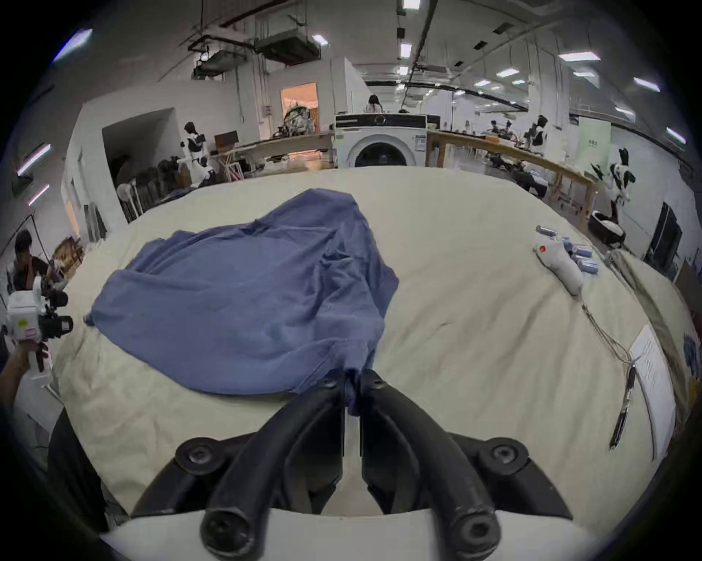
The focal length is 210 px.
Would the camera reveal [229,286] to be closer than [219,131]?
Yes

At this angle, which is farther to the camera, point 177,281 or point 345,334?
point 177,281

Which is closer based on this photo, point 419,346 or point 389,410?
point 389,410

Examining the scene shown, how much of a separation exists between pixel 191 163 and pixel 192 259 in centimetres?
406.3

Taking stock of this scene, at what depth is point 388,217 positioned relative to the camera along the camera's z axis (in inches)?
15.38

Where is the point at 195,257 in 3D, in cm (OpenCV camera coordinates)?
(-29.8, -4.5, 32.5)

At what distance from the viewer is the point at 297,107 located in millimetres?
1208

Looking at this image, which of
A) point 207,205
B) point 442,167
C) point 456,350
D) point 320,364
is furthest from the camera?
point 442,167

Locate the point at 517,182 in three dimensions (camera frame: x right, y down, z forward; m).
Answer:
(2.963, -1.758, 2.636)

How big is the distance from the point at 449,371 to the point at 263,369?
0.153 meters

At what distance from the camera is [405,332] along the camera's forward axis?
19.6cm

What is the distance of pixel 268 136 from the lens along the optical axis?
15.670 ft

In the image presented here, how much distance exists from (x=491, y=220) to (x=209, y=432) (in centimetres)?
56.5

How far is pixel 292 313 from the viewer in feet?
0.566

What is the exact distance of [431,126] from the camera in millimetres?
1064

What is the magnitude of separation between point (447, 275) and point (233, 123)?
6.698 m

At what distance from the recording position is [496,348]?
16.7cm

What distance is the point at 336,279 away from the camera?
0.234 m

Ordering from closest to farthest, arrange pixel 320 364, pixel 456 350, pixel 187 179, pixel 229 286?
pixel 320 364
pixel 456 350
pixel 229 286
pixel 187 179

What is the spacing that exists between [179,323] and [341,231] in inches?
10.78

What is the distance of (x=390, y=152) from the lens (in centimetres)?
117.2

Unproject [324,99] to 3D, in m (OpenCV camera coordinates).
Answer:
(-0.726, -5.055, 4.299)

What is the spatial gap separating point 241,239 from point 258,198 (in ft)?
0.966
